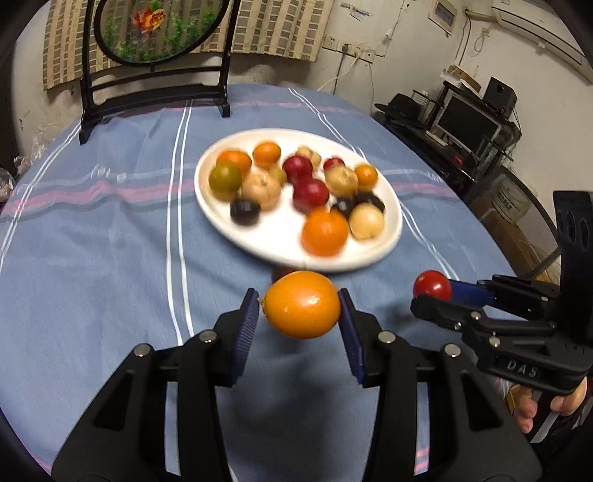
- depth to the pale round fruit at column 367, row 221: 9 inches
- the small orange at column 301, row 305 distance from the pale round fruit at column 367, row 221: 6 inches
